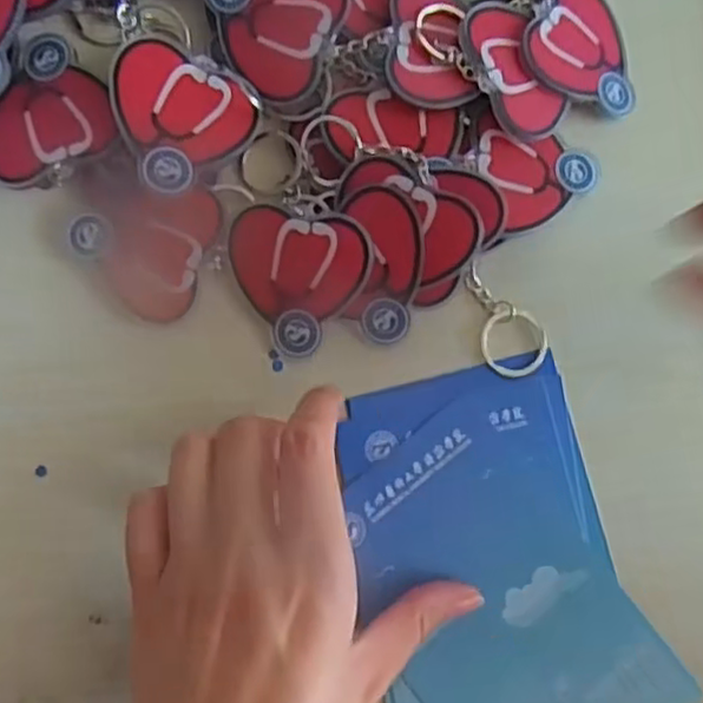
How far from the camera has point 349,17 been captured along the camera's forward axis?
29.1 cm

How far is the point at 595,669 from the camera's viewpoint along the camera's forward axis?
0.909ft

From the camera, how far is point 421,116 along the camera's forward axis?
0.289m

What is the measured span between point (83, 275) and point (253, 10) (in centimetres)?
11.5

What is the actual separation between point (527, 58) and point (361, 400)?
14.2 cm

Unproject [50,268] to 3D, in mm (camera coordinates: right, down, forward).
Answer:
(-107, -30, 281)

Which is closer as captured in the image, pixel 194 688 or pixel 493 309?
pixel 194 688

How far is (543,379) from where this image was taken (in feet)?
0.955

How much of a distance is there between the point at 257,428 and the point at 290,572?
47 mm

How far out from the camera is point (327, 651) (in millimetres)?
214

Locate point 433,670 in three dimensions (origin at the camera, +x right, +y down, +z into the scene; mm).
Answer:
(28, 109, 272)

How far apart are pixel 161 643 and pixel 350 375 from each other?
109 mm

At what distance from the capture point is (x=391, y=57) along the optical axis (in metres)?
0.285

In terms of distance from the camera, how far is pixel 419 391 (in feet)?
0.941

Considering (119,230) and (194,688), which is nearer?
(194,688)

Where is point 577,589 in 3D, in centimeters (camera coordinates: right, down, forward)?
(8.0, 8.5, 28.1)

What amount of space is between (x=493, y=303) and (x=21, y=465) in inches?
6.97

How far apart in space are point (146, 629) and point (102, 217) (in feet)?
0.460

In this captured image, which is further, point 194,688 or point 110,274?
point 110,274

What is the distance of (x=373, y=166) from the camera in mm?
275

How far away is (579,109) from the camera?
0.989 ft
